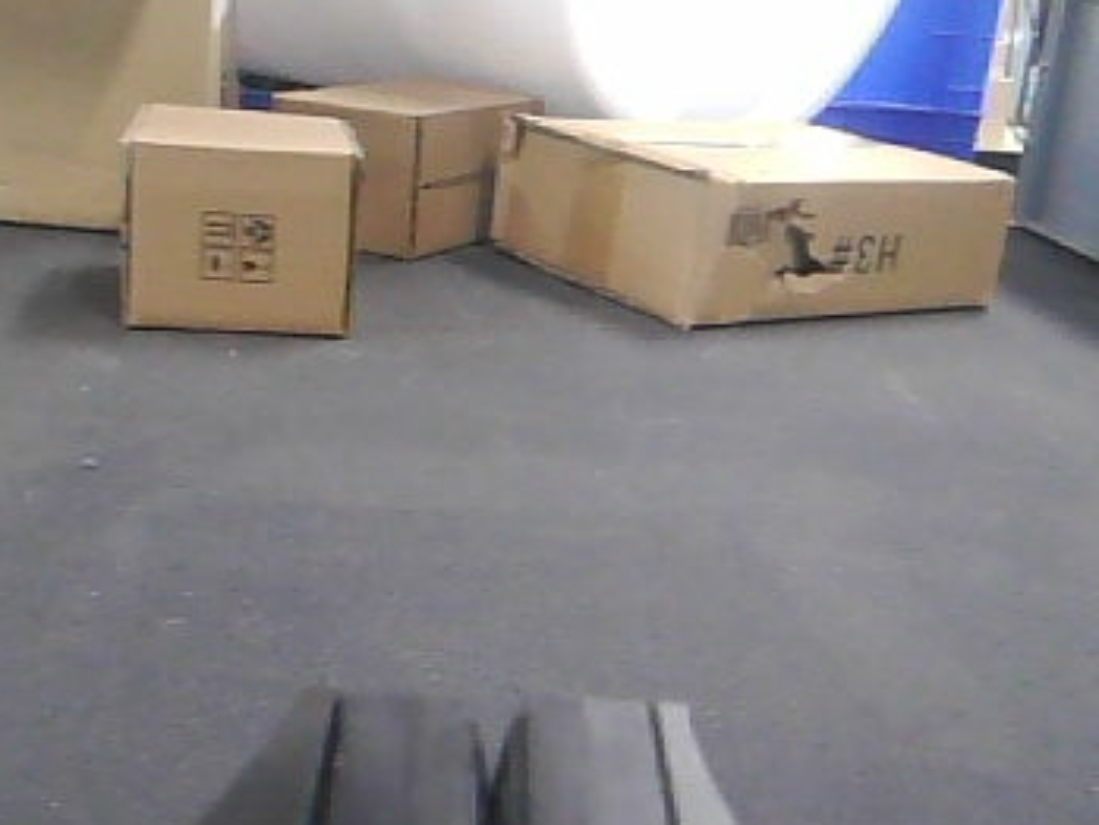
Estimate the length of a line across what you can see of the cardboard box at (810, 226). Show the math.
Actual size: about 31.8 cm
Edge pixels: (495, 219), (1005, 231)
Apparent size = sqrt((1005 - 495)^2 + (231 - 219)^2) = 510 px
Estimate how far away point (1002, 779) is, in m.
0.43
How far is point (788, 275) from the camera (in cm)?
89.8
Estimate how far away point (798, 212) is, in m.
0.89
